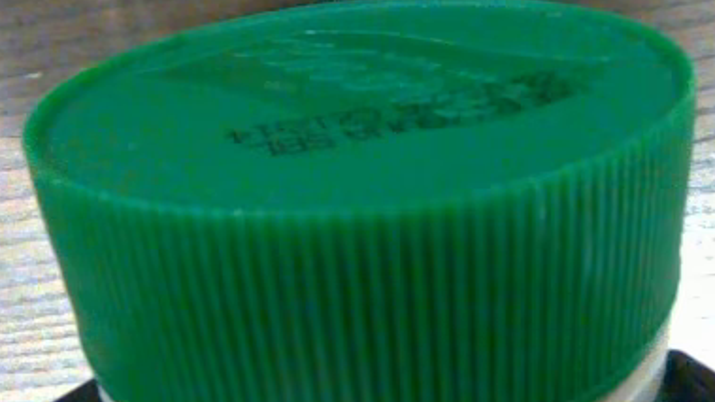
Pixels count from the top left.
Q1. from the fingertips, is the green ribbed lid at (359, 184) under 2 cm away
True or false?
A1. false

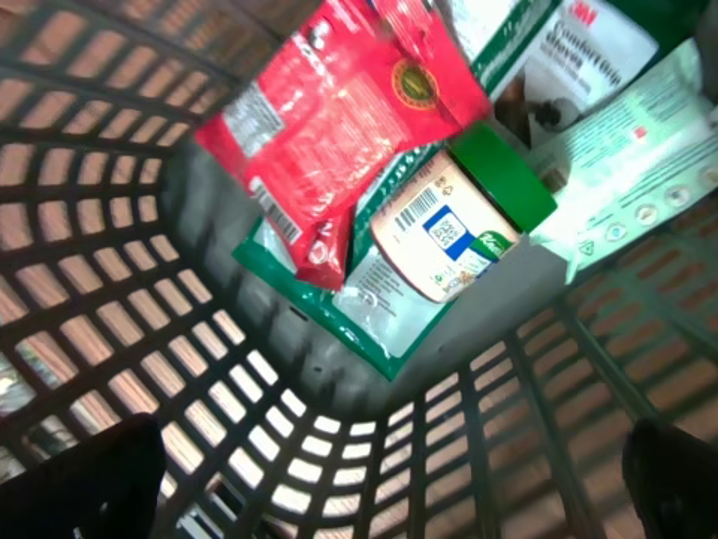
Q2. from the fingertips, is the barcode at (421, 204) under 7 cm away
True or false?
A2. false

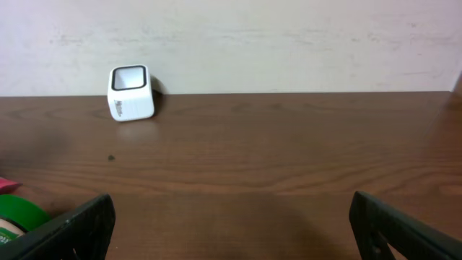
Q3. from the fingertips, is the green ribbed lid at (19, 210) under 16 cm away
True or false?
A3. false

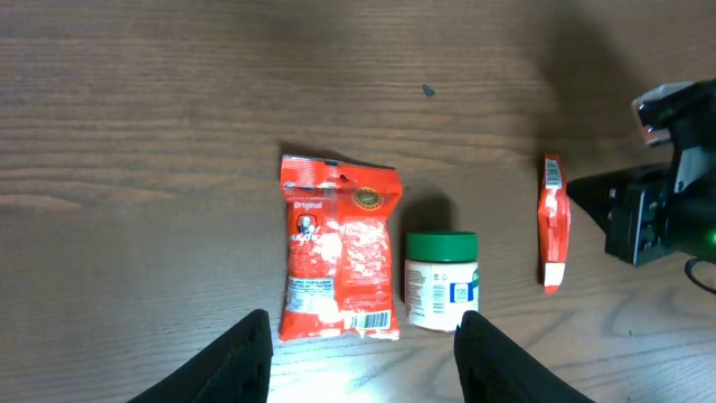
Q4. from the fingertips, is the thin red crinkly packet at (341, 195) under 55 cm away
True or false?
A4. true

